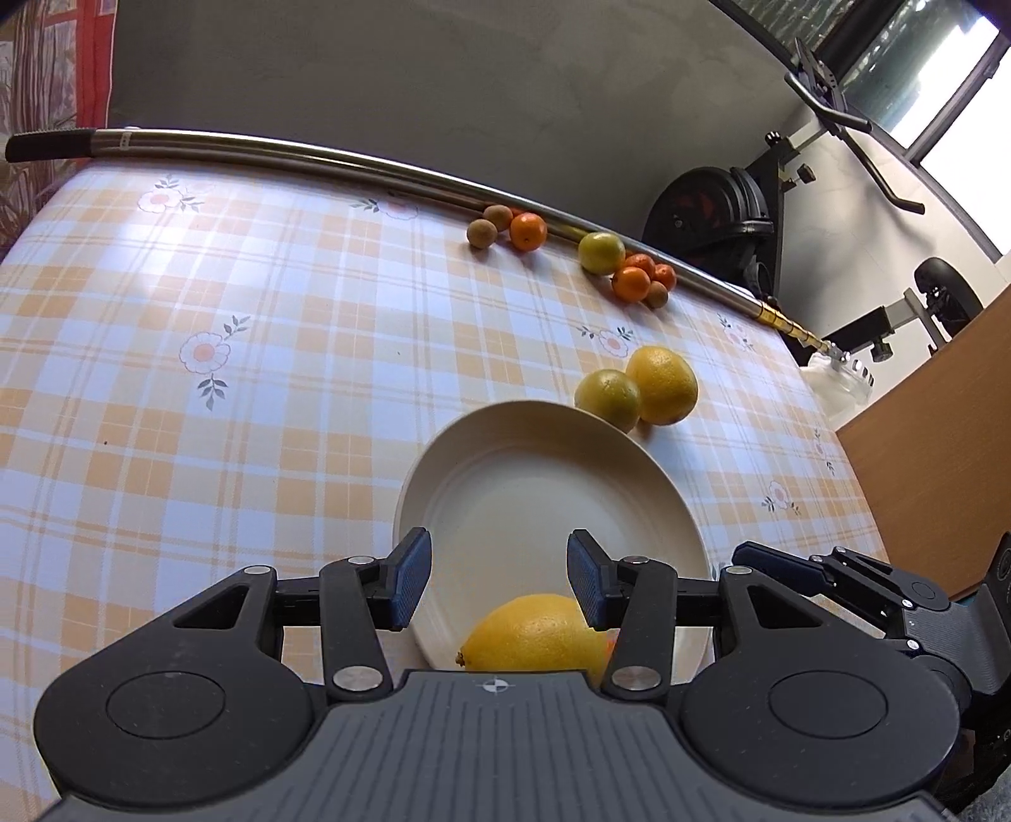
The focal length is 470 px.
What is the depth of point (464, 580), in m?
0.230
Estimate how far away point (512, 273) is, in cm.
39.9
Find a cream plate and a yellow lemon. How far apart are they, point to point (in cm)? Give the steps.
Cream plate: pixel (500, 489), depth ≈ 26.8 cm
Yellow lemon: pixel (668, 386), depth ≈ 32.9 cm
Offset across the image ≈ 14.0 cm
Depth offset = 32.9 - 26.8 = 6.1 cm
Straight-line distance = √(offset across the image² + depth offset²) = √(14.0² + 6.1²) = 15.3 cm
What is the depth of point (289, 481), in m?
0.220
